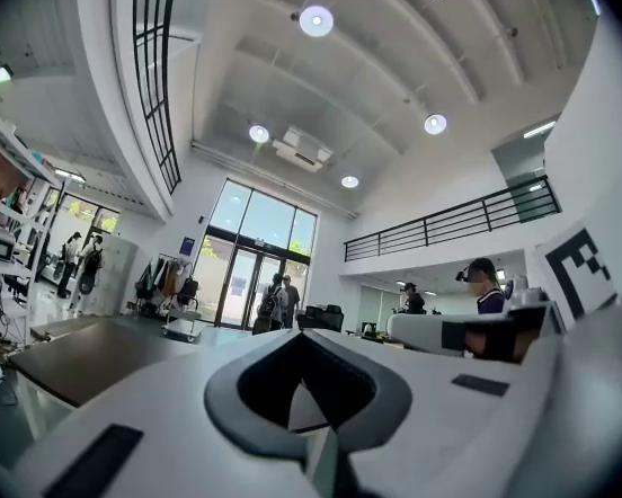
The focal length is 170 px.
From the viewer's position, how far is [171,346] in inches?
30.43

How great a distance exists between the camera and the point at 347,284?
6.53 metres

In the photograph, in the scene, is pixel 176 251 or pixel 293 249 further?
pixel 293 249

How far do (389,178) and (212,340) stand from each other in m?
7.08

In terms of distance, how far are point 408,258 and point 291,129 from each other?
468.7 centimetres

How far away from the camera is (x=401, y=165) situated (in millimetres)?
5114

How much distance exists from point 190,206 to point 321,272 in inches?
183.94

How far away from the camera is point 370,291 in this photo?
7.12 metres

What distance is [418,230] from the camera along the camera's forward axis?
4.29 metres

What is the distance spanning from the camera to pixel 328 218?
666.1cm

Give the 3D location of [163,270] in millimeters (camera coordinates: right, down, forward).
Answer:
(-3414, 532, 3178)

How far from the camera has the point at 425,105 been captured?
3.22 m

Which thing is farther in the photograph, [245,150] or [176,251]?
[245,150]

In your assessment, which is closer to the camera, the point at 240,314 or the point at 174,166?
the point at 174,166

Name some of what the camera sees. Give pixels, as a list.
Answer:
- table [89, 353]

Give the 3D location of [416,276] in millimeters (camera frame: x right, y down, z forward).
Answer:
(3467, 915, 5111)

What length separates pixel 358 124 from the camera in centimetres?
431.8

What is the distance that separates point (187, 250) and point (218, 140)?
3734 mm
